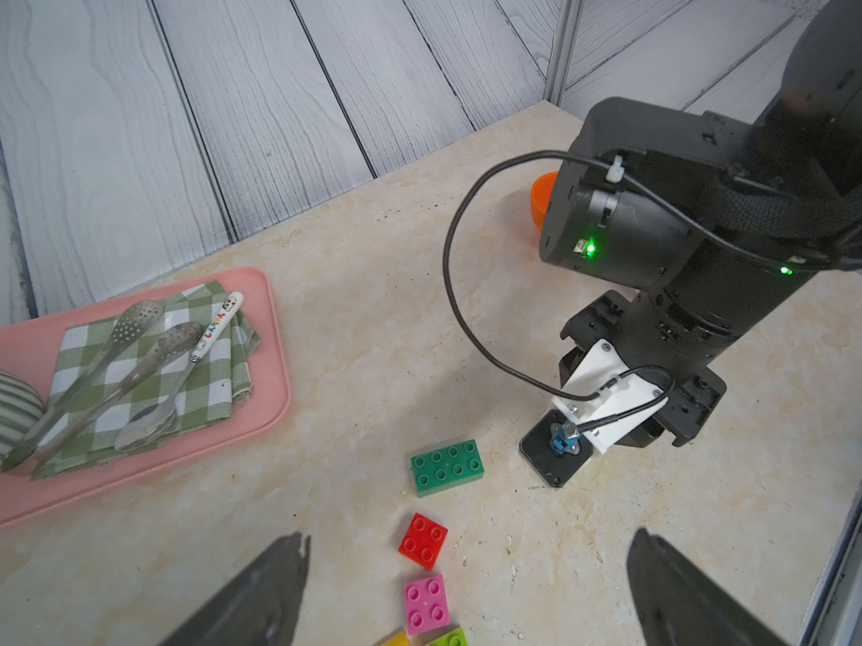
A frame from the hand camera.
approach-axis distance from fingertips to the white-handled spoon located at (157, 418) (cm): 20.3
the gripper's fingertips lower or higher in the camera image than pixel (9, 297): lower
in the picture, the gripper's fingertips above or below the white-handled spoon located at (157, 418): below
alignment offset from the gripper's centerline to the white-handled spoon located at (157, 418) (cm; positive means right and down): (-27.7, 11.9)
